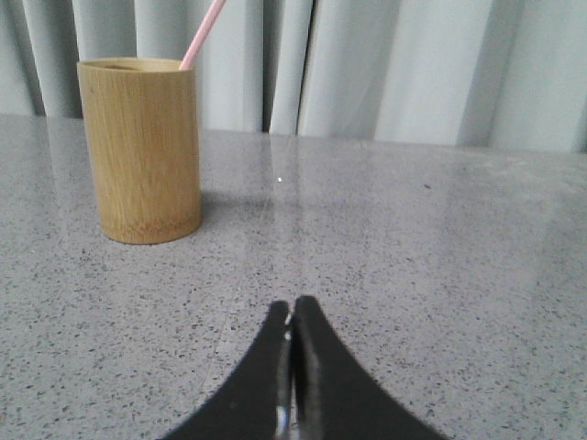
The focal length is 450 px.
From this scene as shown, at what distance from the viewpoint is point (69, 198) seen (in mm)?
419

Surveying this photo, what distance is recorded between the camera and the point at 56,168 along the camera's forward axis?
0.490m

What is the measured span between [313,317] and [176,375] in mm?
153

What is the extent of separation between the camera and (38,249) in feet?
1.084

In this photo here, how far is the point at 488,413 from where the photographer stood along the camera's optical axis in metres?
0.215

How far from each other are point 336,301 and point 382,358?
55mm

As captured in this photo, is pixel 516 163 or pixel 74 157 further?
pixel 516 163

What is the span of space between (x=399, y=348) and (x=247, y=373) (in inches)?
7.63

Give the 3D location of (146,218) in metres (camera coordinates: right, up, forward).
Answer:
(-0.107, -0.007, 0.335)

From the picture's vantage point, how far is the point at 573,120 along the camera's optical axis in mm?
652

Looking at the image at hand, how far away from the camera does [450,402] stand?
0.722 feet

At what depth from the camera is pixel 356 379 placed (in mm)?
76

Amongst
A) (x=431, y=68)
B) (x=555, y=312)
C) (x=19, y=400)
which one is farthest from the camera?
(x=431, y=68)

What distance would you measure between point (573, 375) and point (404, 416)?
0.751 feet

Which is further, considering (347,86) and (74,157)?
(347,86)

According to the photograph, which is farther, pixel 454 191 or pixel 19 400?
pixel 454 191

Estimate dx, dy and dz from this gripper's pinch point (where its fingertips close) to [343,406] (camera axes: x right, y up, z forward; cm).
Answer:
(0.5, 0.2, -4.9)

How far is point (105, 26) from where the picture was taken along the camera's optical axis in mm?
661

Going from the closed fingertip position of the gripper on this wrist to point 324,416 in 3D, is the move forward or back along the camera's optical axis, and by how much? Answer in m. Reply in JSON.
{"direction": "back", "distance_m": 0.051}

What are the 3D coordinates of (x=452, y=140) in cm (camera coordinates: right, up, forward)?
(23.9, 10.1, 66.9)

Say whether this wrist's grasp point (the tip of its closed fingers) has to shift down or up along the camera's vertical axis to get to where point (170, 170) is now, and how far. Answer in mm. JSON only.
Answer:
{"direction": "up", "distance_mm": 60}

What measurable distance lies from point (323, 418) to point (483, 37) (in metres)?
0.654

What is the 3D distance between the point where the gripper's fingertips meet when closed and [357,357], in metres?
0.141

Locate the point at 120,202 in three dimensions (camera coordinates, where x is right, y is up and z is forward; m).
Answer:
(-0.124, 0.005, 0.330)

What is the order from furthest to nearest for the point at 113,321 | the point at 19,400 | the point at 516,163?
the point at 516,163, the point at 113,321, the point at 19,400

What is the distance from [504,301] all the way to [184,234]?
237 millimetres

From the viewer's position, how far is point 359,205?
0.441 m
